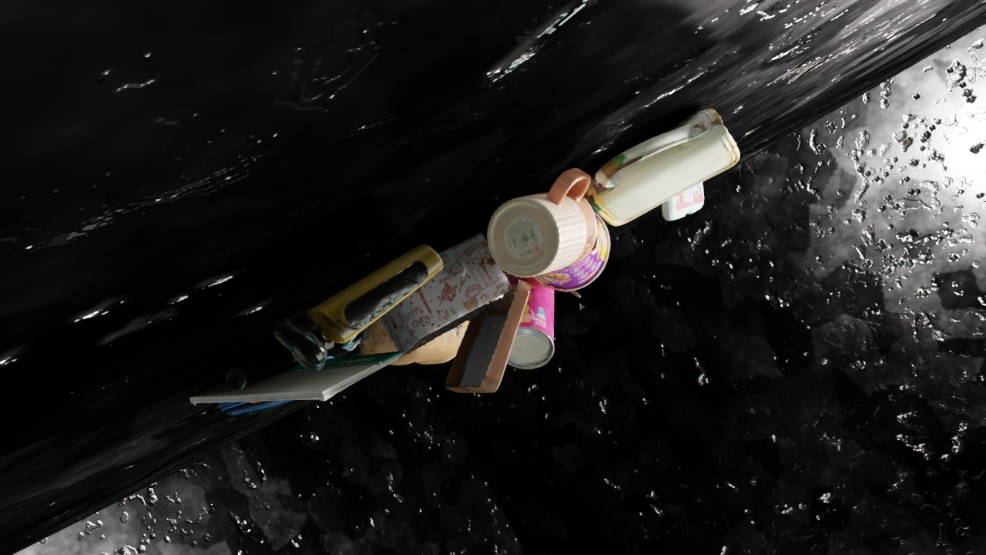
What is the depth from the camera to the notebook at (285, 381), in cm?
84.9
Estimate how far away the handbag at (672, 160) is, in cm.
76.3
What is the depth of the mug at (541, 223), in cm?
71.8
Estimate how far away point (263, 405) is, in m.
0.943
